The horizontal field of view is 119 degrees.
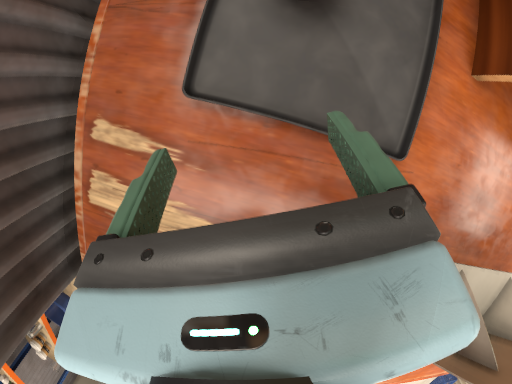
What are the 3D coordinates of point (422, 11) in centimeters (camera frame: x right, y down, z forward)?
(21.2, -23.0, 20.2)

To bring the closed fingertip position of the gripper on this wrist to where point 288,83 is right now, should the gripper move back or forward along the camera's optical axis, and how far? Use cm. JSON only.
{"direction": "forward", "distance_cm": 10.1}

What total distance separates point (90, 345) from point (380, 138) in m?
0.311

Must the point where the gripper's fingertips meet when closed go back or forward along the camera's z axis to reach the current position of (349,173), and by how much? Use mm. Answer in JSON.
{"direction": "back", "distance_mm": 35}

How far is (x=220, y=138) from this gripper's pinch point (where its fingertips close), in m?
0.138

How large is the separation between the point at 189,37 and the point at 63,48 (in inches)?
10.00

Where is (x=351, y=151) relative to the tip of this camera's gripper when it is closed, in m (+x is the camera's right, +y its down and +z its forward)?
(0.049, 0.012, -0.044)

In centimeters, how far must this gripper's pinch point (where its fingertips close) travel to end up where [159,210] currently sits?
6.6

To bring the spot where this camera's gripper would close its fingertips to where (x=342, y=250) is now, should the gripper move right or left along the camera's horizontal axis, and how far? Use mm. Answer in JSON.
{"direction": "right", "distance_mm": 26}

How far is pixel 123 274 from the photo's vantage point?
0.062 m

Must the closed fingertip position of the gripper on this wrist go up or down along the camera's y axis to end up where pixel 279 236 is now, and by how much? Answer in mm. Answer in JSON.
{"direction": "down", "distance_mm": 42}

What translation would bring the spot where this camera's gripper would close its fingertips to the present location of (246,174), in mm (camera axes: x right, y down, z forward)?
(-6, 10, 143)

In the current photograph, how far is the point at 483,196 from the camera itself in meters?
0.287

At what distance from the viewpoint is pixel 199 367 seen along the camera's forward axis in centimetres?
3.9

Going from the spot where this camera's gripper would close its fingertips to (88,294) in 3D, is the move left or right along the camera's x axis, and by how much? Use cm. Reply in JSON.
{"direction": "left", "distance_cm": 4.4}

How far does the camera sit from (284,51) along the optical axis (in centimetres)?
23.8

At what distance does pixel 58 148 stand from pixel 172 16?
29.6cm

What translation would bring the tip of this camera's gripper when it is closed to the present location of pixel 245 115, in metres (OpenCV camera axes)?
(-0.006, -0.056, 0.119)

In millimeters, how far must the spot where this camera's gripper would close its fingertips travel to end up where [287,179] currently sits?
151

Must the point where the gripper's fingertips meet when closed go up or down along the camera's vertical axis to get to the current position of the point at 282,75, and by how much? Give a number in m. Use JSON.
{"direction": "up", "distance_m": 0.096}
